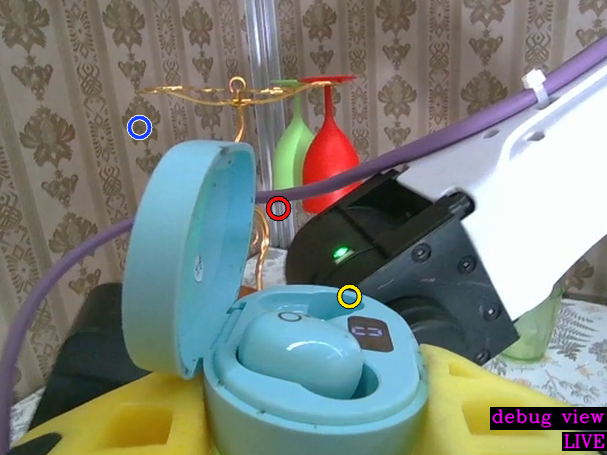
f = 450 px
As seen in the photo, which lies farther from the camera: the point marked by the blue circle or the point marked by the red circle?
point marked by the red circle

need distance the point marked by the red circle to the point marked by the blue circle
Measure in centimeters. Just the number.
37.2

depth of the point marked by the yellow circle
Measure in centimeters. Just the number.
10.4

